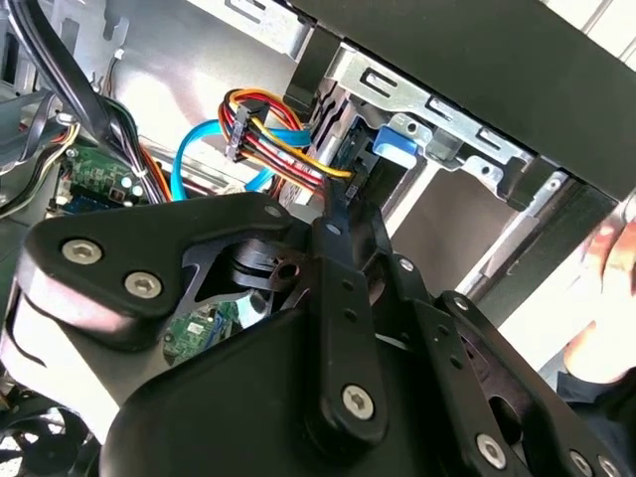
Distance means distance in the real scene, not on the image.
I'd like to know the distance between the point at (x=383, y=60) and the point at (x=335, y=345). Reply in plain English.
9.4 centimetres
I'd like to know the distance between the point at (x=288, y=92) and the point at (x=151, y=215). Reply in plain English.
6.5 centimetres
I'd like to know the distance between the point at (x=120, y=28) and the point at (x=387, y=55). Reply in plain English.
16.8 centimetres
